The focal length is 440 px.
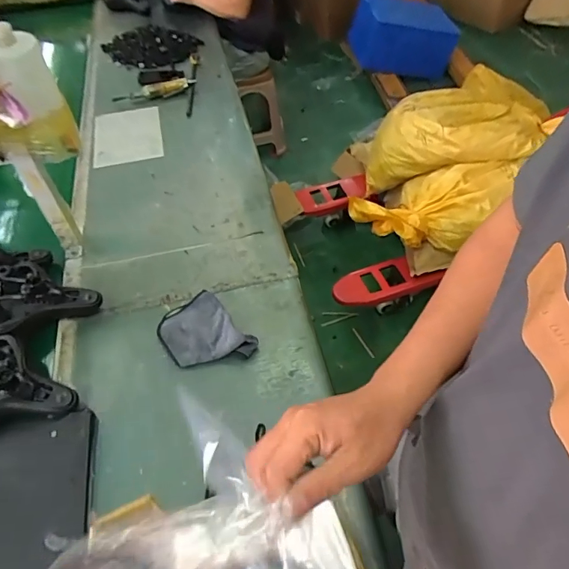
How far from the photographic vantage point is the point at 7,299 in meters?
0.882

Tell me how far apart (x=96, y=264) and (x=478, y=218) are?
114.1cm

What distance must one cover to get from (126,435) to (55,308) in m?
0.308

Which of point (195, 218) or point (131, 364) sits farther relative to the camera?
point (195, 218)

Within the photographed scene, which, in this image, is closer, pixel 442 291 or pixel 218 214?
pixel 442 291

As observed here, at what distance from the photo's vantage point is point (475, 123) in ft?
4.854

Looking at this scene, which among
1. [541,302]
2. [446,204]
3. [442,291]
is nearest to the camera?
[541,302]

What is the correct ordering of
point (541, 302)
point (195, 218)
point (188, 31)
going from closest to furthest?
point (541, 302), point (195, 218), point (188, 31)

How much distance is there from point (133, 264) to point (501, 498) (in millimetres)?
896

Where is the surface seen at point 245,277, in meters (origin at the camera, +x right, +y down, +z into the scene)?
(-0.090, -0.016, 1.009)

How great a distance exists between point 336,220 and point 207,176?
2.854 ft

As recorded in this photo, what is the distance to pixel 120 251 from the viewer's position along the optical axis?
1083 millimetres

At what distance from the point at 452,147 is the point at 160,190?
975 mm

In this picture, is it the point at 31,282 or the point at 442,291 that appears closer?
the point at 442,291

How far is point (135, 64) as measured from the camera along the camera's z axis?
1.614m

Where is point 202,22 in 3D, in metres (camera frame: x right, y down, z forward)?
(-0.342, -1.091, 1.843)

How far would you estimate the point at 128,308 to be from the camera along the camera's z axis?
3.168ft

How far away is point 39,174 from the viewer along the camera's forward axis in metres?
0.921

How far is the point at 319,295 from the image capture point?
1781mm

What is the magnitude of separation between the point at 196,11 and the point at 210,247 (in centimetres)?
136.7

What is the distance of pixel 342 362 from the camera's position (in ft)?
5.187

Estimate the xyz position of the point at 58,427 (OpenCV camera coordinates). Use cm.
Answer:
(-40.1, 25.5, 78.6)

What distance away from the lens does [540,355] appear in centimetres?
25.7
